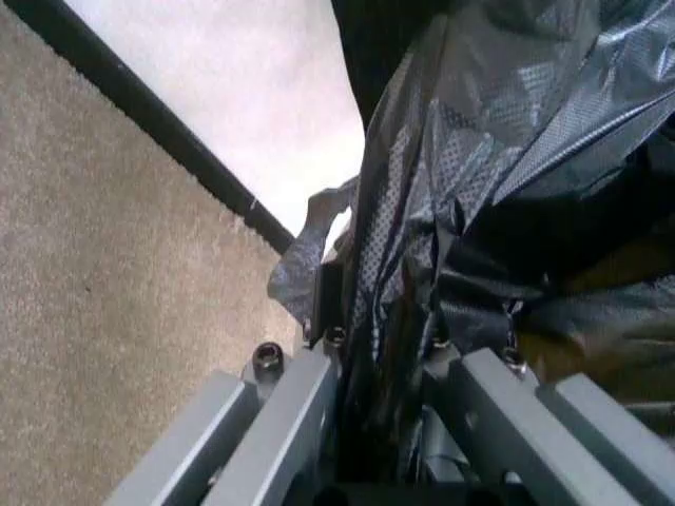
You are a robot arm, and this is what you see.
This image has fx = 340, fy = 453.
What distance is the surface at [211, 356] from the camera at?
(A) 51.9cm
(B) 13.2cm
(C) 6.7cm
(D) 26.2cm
(A)

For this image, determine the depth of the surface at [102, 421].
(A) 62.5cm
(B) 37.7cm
(B)

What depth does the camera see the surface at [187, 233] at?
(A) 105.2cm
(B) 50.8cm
(B)

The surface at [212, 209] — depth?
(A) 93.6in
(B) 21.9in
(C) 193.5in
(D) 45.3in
(B)

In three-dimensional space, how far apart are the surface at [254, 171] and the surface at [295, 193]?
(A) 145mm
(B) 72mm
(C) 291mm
(B)

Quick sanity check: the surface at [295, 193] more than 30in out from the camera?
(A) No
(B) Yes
(A)

